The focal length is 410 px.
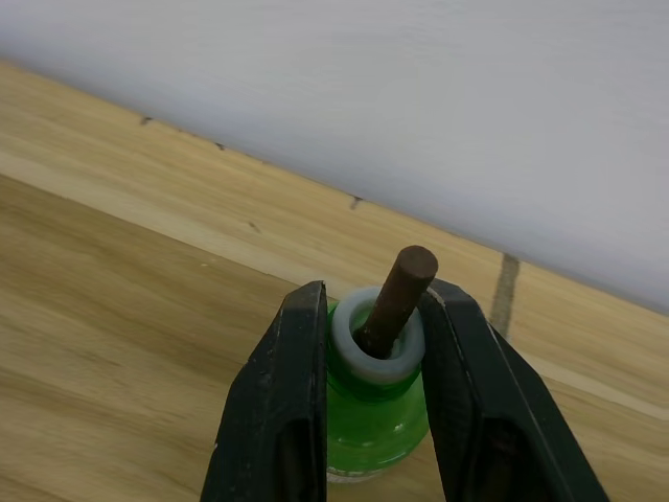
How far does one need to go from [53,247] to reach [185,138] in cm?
8.4

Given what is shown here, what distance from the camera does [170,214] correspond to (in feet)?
0.56

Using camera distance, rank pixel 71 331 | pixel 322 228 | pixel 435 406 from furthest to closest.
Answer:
pixel 322 228
pixel 71 331
pixel 435 406

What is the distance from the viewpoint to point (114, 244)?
0.16 meters

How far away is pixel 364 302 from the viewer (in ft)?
0.28

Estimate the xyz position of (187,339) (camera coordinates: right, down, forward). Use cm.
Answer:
(-5.0, 3.1, 14.1)

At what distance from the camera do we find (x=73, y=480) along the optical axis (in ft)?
0.37

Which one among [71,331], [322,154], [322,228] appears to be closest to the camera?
[71,331]

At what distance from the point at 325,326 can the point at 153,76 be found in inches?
8.67

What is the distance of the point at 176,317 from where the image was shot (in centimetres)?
14.4

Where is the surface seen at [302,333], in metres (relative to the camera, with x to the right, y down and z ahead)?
(-0.005, 0.014, 0.072)

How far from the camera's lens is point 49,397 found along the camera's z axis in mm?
123

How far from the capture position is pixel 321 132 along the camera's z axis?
0.24m

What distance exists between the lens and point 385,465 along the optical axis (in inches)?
3.91

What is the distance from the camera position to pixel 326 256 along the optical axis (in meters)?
0.18

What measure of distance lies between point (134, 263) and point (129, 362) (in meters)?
0.04

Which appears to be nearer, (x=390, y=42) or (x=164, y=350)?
(x=164, y=350)

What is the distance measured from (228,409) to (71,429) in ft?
0.29

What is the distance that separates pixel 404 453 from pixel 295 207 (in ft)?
0.40

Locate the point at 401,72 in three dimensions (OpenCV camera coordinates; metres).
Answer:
(0.035, -0.091, 0.206)

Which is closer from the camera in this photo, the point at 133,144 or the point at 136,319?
the point at 136,319

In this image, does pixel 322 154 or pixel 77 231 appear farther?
pixel 322 154
